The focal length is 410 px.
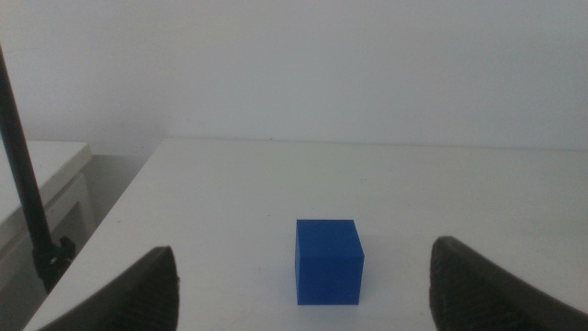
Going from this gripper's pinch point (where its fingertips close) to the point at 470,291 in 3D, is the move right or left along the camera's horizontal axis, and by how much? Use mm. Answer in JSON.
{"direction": "right", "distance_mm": 35}

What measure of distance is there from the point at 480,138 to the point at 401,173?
0.527ft

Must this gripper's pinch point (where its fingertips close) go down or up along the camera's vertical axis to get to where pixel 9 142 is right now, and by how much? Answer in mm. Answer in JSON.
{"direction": "up", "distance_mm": 54}

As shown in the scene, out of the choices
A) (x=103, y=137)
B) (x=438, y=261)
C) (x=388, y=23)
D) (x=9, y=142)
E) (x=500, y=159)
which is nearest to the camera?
(x=438, y=261)

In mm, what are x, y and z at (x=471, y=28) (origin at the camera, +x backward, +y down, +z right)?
(-560, -186, 232)

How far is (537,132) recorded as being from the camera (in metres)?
0.62

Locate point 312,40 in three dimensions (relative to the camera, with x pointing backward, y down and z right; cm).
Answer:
(-57.7, -17.6, 2.0)

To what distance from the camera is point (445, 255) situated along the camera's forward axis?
0.11 meters

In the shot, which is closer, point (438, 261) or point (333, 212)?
point (438, 261)

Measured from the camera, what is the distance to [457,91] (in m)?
0.60

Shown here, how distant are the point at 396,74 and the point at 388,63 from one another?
0.063 feet

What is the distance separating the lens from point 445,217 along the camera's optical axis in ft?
1.54

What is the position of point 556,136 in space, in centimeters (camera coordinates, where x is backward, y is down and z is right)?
(-62.6, -4.7, 38.6)

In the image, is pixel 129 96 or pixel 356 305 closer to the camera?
pixel 356 305

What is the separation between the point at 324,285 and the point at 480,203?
0.26 meters

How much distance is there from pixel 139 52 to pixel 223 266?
365 millimetres

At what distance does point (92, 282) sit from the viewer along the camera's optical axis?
0.37 m

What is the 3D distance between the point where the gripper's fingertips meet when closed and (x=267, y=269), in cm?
27.8

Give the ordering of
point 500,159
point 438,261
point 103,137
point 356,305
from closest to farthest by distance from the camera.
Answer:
point 438,261 → point 356,305 → point 500,159 → point 103,137

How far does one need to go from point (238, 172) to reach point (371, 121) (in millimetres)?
217

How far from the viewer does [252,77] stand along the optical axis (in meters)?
0.61

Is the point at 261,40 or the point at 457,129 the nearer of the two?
the point at 261,40

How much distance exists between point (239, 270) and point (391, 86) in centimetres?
35.8

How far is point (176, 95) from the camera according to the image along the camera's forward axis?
62.4 centimetres

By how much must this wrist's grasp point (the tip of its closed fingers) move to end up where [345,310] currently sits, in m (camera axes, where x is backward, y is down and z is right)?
(-0.226, 0.089, 0.035)

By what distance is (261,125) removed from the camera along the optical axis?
641 millimetres

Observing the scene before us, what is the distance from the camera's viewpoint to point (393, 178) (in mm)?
550
